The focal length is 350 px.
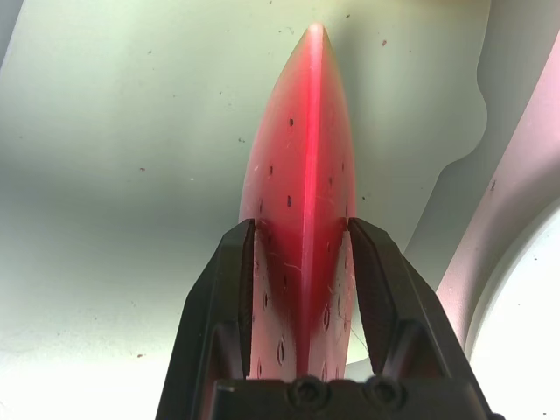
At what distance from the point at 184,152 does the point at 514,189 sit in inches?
5.60

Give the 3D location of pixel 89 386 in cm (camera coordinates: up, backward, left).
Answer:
(-8.5, -16.3, 8.8)

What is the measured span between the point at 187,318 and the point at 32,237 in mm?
116

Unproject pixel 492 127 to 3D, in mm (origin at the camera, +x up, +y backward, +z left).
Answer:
(34, -143, -91)

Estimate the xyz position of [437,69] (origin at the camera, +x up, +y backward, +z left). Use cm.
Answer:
(5.7, -13.9, -6.6)

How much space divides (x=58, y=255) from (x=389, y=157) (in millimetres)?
152

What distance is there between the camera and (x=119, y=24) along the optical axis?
0.461 feet

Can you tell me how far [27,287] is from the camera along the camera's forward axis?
0.156 metres

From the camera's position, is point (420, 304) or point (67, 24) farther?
point (67, 24)

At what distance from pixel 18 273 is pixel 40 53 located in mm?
97

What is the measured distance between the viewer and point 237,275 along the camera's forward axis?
91 millimetres

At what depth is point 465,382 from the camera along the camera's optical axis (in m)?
0.061

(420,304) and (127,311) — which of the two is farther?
(127,311)

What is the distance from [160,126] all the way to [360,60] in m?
0.087

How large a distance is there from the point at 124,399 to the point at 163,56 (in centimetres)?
15.8

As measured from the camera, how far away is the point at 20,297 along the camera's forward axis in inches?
6.18

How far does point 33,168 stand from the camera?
0.149 m

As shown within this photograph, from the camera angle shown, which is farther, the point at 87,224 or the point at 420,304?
the point at 87,224

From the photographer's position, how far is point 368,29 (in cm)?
13.7

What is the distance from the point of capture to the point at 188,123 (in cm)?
14.5

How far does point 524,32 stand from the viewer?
136mm
